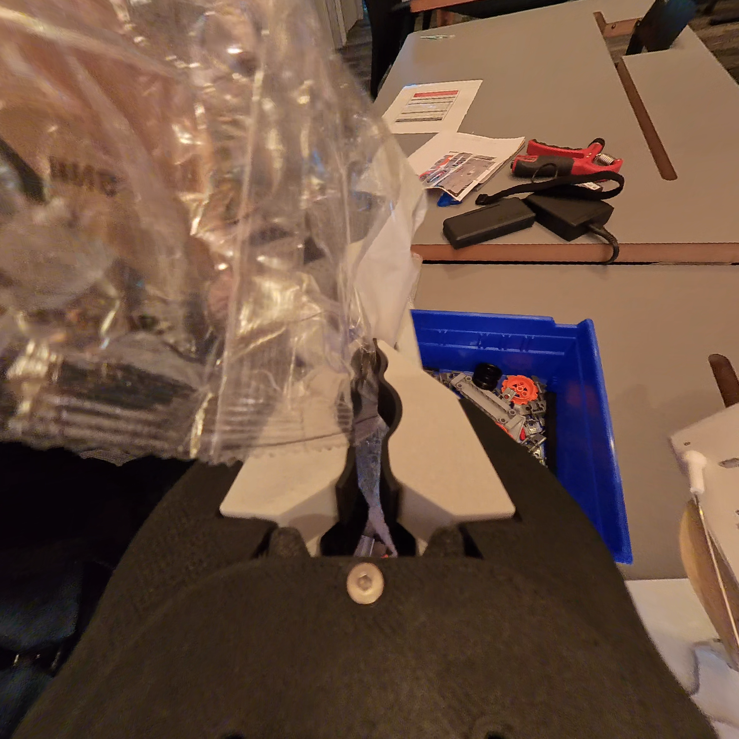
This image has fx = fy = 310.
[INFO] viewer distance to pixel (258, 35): 10 cm.
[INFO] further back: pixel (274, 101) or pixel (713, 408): Pixel (713, 408).
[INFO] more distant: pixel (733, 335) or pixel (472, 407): Pixel (733, 335).
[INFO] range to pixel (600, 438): 26 cm.
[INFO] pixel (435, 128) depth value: 72 cm.
